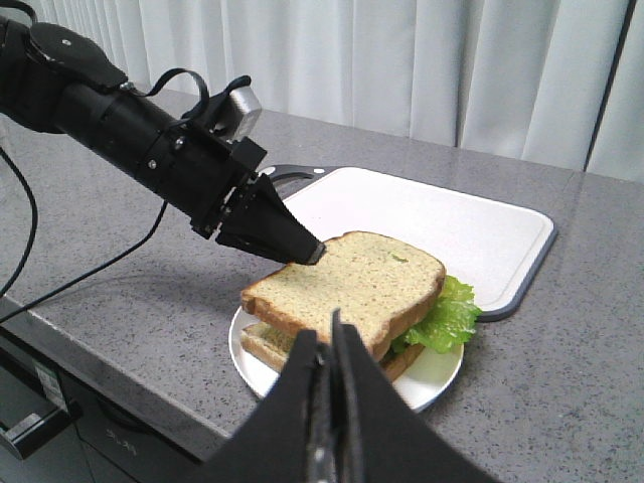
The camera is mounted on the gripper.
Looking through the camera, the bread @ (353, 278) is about 38 cm away.
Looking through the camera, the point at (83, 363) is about 42 cm away.
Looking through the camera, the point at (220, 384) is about 37 cm away.
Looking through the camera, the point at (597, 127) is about 71 cm away.
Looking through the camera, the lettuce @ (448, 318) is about 37 cm away.
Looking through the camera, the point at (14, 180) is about 70 cm away.
